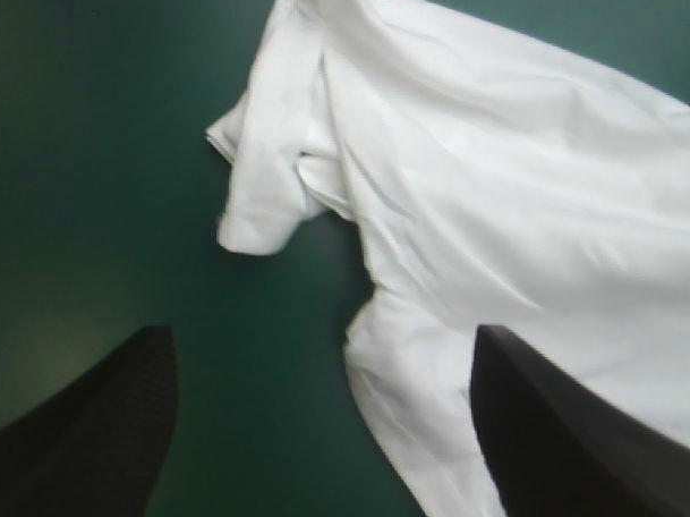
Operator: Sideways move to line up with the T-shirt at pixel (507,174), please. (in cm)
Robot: Right: 10.1 cm
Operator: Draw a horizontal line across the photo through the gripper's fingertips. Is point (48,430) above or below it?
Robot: Below
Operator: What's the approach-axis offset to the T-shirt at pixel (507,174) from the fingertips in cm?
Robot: Around 19.4 cm
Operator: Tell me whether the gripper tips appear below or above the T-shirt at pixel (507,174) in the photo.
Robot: Below
